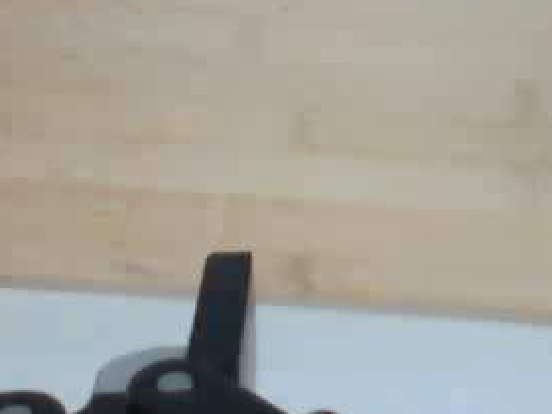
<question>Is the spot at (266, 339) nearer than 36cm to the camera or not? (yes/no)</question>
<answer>no</answer>
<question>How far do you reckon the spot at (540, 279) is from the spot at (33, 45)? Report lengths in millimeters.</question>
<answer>262mm</answer>
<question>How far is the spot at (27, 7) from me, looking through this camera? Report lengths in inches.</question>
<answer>23.4in</answer>
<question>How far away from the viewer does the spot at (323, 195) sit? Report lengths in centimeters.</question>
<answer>56.6cm</answer>
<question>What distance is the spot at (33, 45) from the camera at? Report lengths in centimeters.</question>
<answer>58.6cm</answer>
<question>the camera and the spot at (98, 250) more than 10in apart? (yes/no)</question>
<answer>yes</answer>
